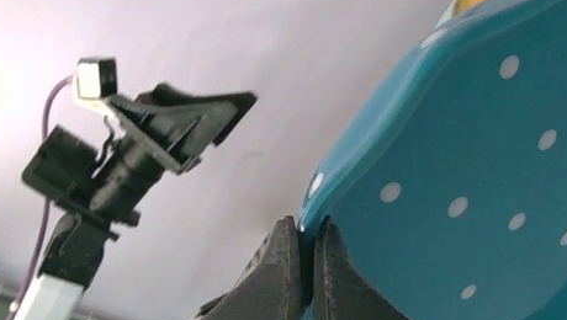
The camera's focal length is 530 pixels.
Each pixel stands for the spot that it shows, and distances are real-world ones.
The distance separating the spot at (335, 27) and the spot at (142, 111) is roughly four hundred sixty-eight millimetres.
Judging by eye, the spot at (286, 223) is one hundred thirty-five millimetres from the camera.
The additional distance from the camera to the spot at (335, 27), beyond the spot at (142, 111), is three hundred sixty-five millimetres.
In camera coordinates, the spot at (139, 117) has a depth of five hundred fifty-two millimetres.
